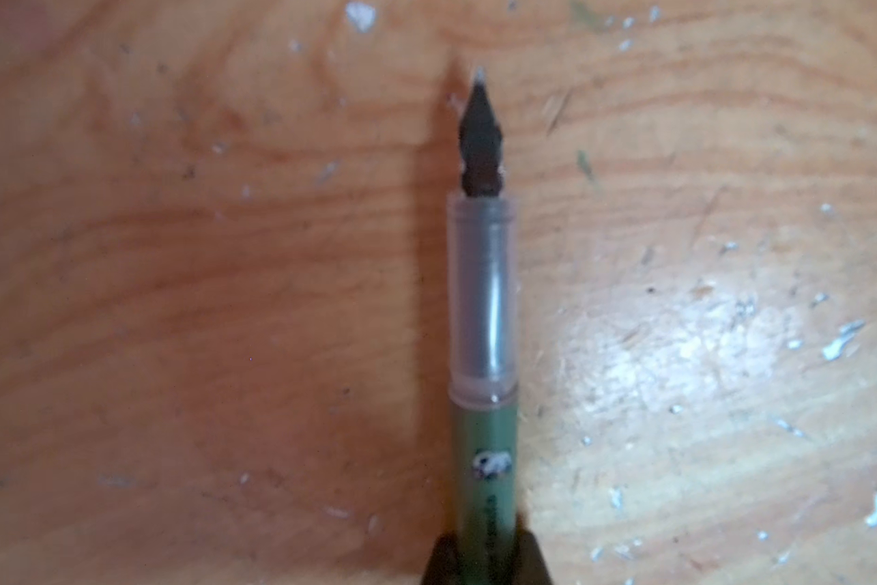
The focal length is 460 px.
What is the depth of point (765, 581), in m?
0.107
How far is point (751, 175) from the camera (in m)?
0.076
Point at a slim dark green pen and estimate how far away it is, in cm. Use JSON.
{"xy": [483, 295], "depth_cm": 7.4}
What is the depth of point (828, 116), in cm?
7.5
